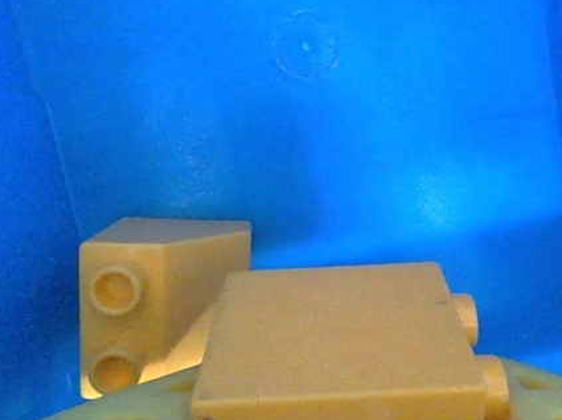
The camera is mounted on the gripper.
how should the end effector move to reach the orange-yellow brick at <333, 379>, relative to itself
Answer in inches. left: 0.1, then up: 0.8, then back: 0.7
